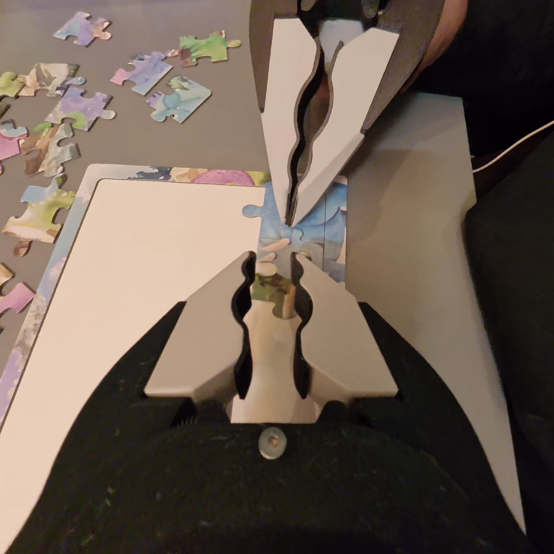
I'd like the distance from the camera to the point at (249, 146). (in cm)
20.4
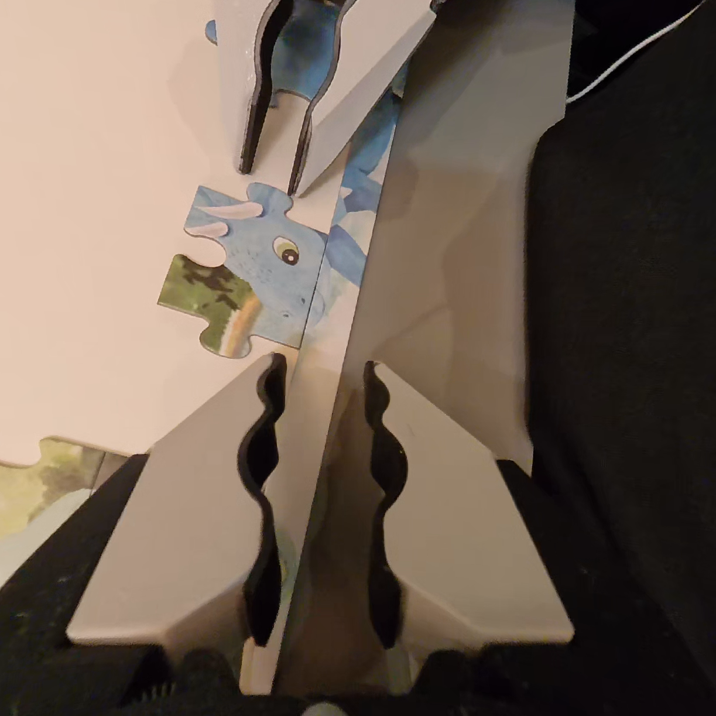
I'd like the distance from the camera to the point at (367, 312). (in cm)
17.1
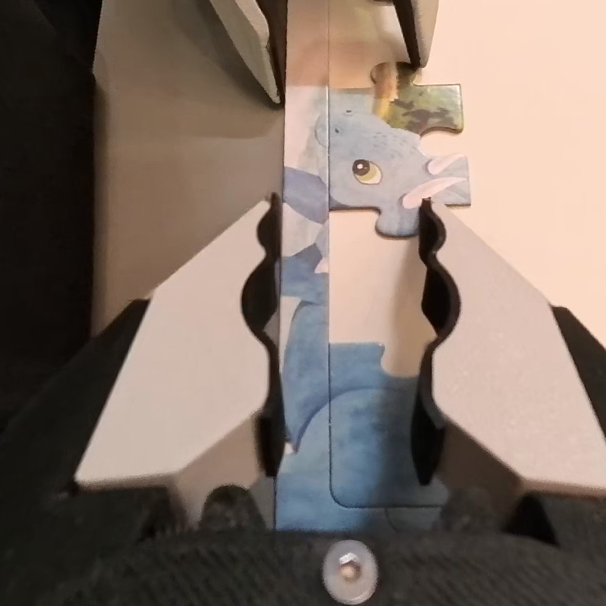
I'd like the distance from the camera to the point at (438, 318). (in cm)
10.5
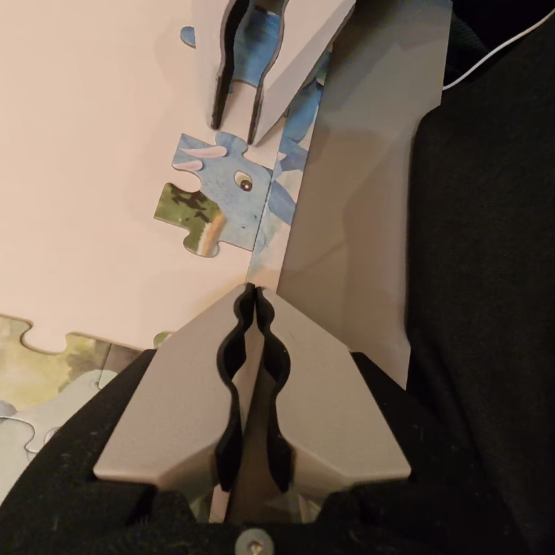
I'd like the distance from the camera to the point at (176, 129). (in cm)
16.8
